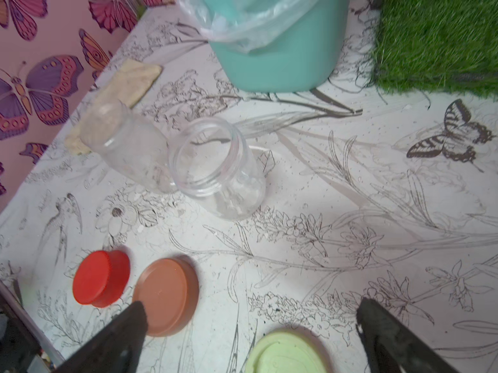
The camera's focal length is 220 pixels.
Q: closer to the fingers: the light green lid seen at (284, 363) or the teal bin seen at (292, 65)
A: light green lid
Q: Where does the brown lid seen at (167, 284) sit, left or right, with respect to the gripper?
A: left
Q: How far ahead along the tool axis is the brown lid seen at (167, 284) from the TCP? (Unit: inches) Digits only.
A: 4.9
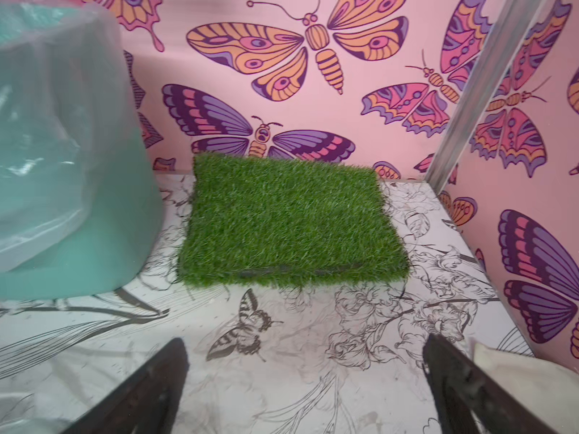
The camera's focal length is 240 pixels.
Q: Where does the teal bin seen at (64, 204) sit, left or right, with respect to the gripper?
A: left
Q: How far ahead along the tool axis is the teal bin seen at (64, 204) from the TCP? (Unit: inches) Digits only.
A: 5.0
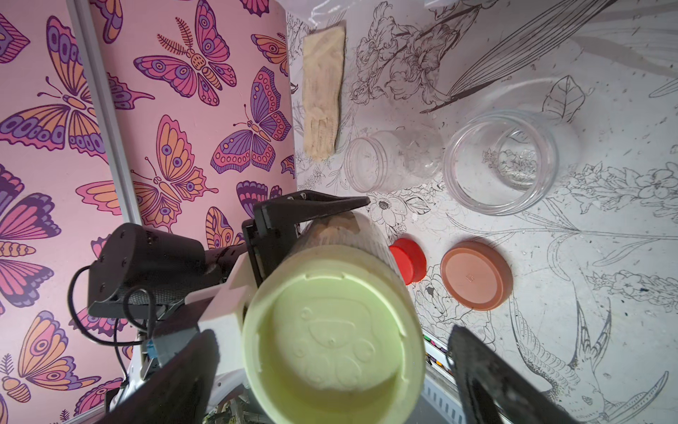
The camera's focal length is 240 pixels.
Q: Where does the brown lid seen at (476, 274) sit, left or right, with respect to the gripper?
A: right
Q: How far ahead along the tool axis is the brown lid seen at (476, 274) from the TCP? (Unit: inches) Digits only.
A: 7.0
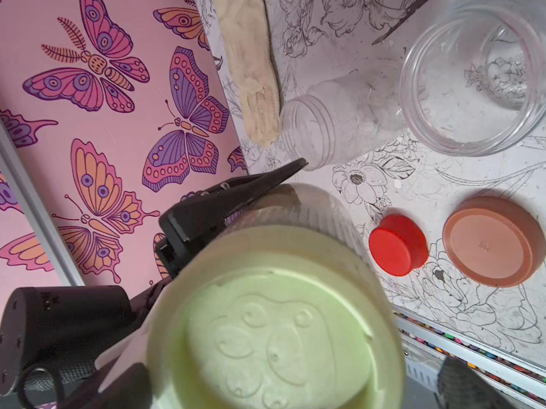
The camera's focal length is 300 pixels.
Q: Where does the brown lid seen at (493, 239) sit, left or right, with respect to the gripper?
A: right
Q: How far ahead along the tool axis is the brown lid seen at (493, 239) from the TCP? (Unit: inches) Digits only.
A: 6.8
